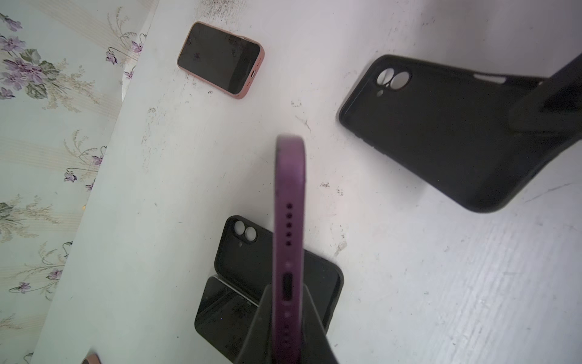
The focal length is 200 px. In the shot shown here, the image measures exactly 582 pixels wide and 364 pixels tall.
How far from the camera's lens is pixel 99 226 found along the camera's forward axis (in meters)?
0.381

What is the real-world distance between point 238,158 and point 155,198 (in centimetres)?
16.6

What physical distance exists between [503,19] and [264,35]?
0.252 meters

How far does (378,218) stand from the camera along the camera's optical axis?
20.2 cm

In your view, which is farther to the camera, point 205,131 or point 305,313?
point 205,131

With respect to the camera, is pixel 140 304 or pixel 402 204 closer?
pixel 402 204

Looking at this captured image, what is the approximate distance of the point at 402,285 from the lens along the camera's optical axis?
18.8cm

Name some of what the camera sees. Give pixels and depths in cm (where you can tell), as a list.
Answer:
- pink-cased phone (221, 59): 29.6 cm
- purple phone (289, 189)
- table (409, 283): 18.5 cm

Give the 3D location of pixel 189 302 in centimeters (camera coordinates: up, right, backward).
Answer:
(-15.7, -13.4, -27.9)

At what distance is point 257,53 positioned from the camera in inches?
10.69

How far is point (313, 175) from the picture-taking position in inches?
9.14

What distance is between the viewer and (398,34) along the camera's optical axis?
0.215 meters

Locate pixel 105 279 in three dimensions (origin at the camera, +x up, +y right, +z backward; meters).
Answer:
(-0.164, -0.318, -0.356)

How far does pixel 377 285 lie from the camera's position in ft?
0.640

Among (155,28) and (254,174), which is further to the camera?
(155,28)

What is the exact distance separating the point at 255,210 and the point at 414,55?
0.233 meters

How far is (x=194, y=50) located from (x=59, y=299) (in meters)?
0.523

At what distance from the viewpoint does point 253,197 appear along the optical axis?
0.848ft
